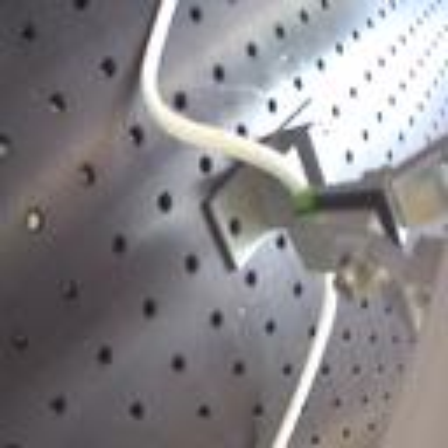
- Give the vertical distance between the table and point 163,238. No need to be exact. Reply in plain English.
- Its height is 0 cm.
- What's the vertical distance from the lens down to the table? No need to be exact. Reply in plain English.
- The camera is at 14 cm.
